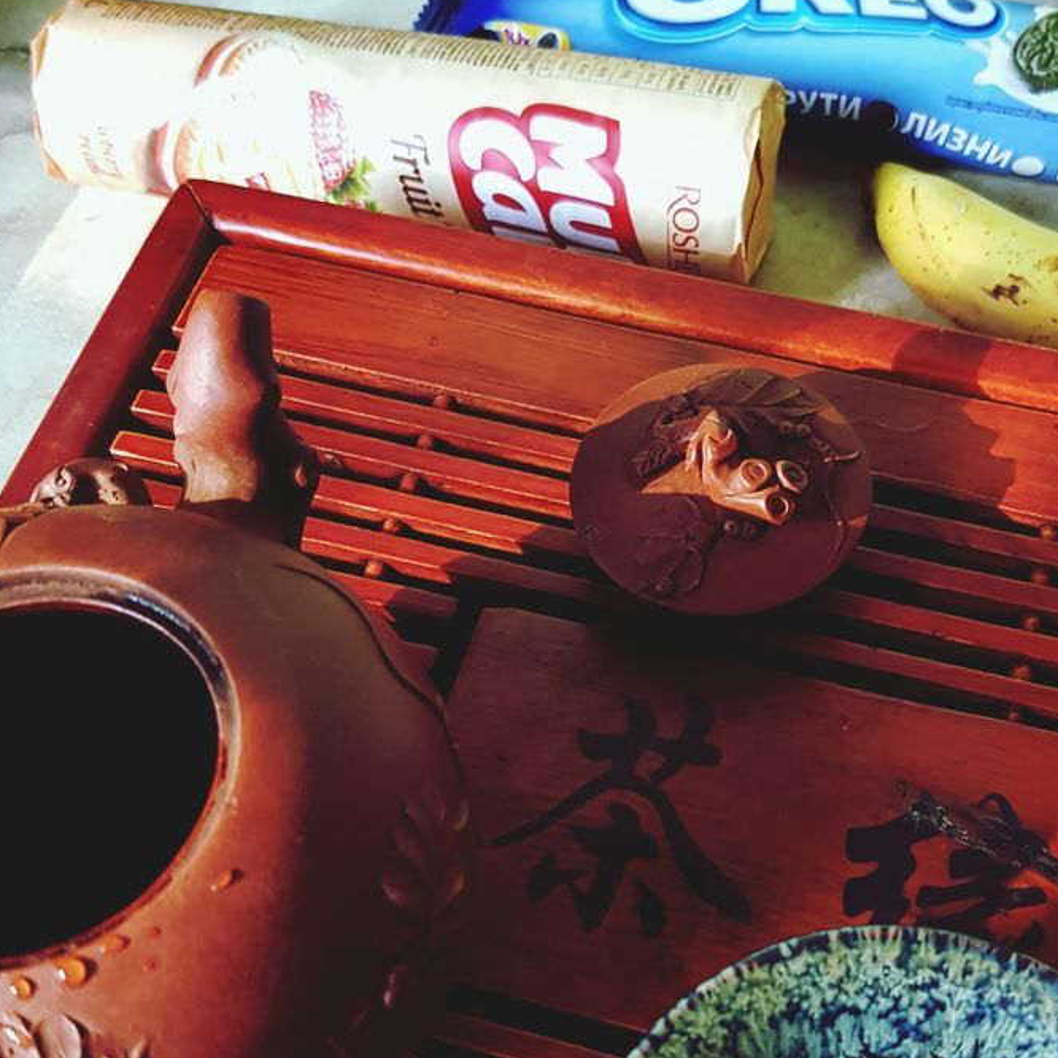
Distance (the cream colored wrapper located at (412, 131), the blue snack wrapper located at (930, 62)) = 133 millimeters
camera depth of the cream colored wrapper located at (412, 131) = 492 millimeters
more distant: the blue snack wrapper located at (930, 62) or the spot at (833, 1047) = The blue snack wrapper located at (930, 62)
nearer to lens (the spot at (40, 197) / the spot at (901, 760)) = The spot at (901, 760)
